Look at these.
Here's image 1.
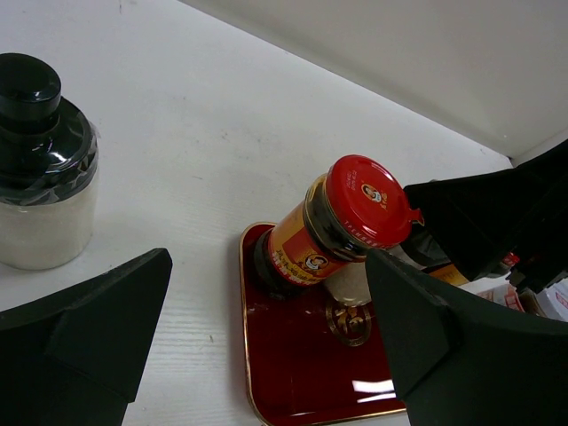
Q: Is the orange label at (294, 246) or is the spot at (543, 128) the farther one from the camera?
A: spot at (543, 128)
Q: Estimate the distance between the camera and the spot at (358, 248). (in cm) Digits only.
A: 21.4
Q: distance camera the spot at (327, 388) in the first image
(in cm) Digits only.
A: 29.0
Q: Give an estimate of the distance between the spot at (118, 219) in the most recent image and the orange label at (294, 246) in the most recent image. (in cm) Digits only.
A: 14.2
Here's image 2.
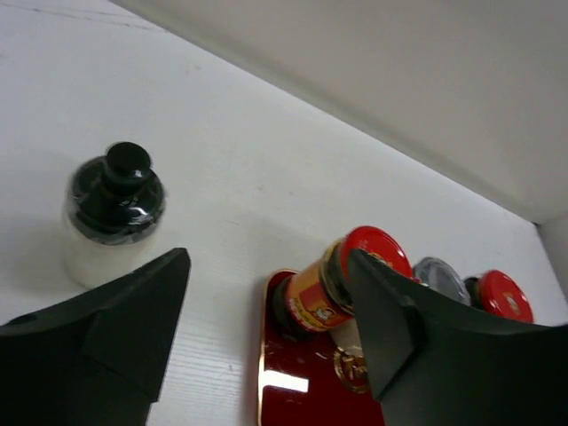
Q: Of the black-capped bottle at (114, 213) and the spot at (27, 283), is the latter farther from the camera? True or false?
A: True
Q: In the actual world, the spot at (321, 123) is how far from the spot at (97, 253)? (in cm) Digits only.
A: 42.6
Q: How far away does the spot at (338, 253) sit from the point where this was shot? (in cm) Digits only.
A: 26.0
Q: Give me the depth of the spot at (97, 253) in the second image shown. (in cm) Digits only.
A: 22.5
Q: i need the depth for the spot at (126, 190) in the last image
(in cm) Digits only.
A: 19.8
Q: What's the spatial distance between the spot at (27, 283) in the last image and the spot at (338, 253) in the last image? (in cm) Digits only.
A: 23.9
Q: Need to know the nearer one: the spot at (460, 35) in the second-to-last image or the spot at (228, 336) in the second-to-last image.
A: spot at (228, 336) in the second-to-last image
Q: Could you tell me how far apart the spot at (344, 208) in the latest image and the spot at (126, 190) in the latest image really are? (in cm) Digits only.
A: 34.1
